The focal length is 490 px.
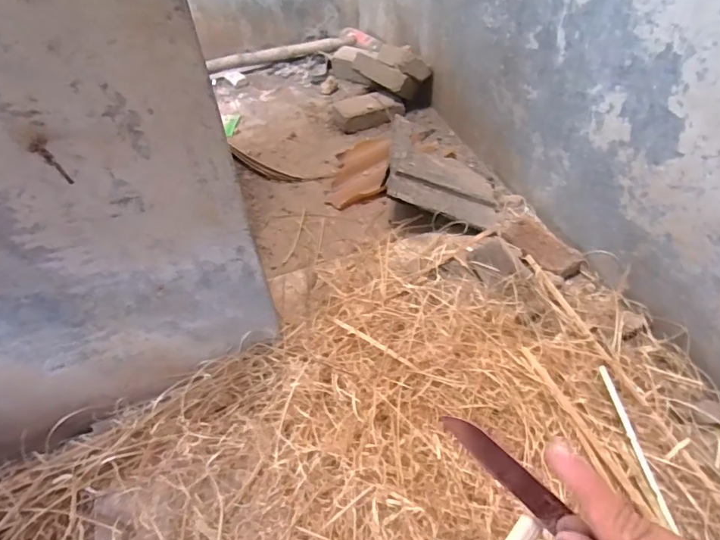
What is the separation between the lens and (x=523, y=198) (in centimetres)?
124.7

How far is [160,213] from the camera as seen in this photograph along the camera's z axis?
0.66 meters

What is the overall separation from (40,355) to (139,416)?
18.4 cm

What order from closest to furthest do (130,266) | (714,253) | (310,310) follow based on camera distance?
1. (130,266)
2. (714,253)
3. (310,310)

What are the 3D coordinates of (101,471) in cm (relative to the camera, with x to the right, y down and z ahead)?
(-41.7, 32.6, 81.6)

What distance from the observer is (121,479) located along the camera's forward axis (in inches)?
32.39

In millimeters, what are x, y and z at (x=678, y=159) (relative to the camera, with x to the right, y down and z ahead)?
(535, -185, 806)

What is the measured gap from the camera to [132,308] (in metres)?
0.74

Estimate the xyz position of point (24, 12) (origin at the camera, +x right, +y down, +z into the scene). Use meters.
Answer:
(-0.298, -0.229, 0.453)

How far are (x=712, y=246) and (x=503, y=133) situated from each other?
59.1cm

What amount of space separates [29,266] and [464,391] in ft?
2.25

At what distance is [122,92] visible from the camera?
540 millimetres

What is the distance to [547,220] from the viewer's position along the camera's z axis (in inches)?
47.96

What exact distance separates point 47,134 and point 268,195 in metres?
0.80

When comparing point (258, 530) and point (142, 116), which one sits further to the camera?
point (258, 530)

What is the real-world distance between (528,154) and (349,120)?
56.2 centimetres

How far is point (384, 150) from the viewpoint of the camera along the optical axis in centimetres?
138.0

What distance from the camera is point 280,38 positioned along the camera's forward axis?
1966 millimetres

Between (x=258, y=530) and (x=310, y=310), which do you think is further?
(x=310, y=310)

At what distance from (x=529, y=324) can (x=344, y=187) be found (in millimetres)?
621

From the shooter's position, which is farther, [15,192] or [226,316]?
[226,316]

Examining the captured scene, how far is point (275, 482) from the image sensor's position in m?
0.80

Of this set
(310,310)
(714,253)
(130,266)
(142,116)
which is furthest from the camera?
(310,310)
